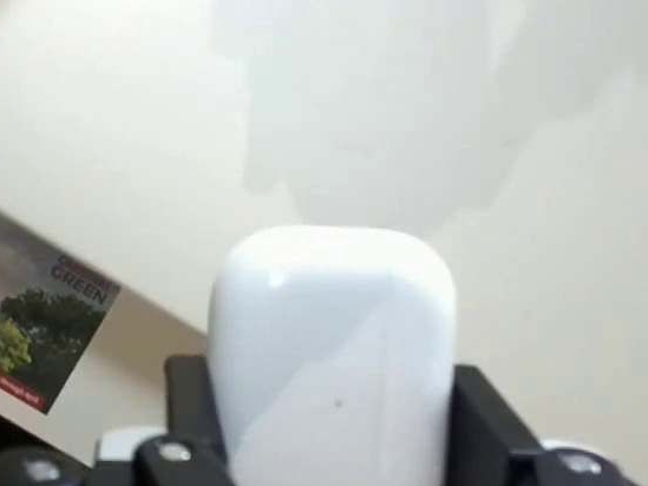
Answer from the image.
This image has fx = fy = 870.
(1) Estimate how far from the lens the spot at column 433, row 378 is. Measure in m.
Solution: Maybe 0.159 m.
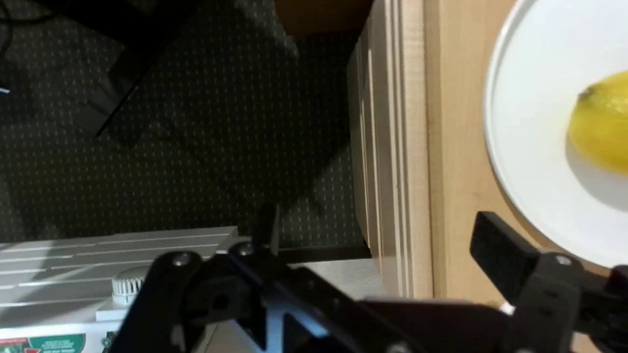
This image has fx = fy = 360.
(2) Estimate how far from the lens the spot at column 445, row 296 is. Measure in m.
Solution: Maybe 0.312 m.
